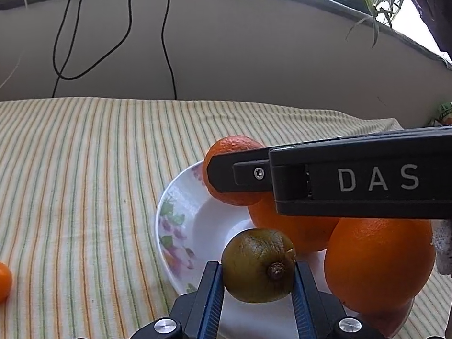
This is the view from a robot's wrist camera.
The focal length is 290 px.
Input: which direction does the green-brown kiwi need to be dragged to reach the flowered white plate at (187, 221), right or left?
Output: left
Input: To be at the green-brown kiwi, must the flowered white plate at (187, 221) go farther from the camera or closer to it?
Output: closer
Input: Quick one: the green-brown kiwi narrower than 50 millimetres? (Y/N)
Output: Y
